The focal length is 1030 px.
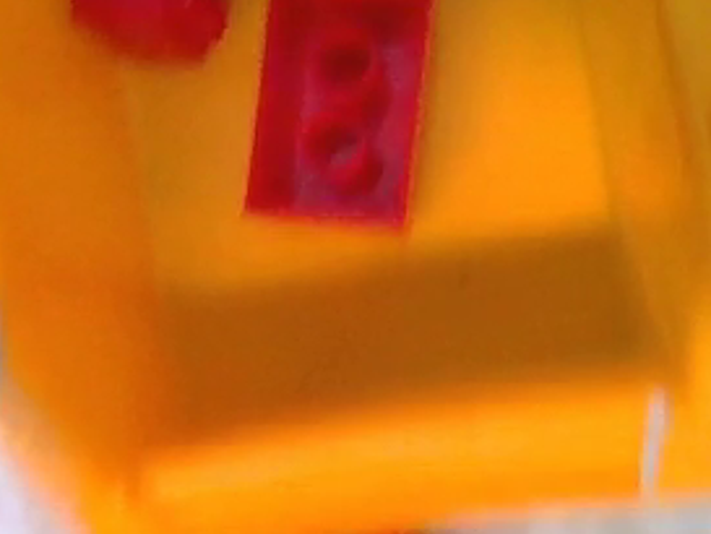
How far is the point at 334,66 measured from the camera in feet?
0.679

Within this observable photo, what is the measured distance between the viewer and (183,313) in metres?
0.228

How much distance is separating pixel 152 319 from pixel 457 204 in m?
0.069

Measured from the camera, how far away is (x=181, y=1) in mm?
204

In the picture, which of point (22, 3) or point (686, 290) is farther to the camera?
point (22, 3)

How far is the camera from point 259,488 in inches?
7.22

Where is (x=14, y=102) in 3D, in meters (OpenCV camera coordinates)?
(-0.059, -0.028, 0.176)

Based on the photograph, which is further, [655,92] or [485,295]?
[485,295]

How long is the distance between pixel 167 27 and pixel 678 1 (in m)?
0.100

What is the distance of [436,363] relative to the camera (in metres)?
0.220

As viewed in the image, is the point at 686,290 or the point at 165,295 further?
the point at 165,295

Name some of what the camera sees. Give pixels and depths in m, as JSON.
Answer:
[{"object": "orange-yellow bin", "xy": [655, 128], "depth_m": 0.168}]

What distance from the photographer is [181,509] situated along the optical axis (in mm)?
185

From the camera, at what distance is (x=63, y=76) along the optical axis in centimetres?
19.8

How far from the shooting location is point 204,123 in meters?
0.231

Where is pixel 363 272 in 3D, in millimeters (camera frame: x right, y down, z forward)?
(1, 1, 224)

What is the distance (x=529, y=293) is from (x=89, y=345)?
91 millimetres

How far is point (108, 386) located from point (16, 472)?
0.028 meters
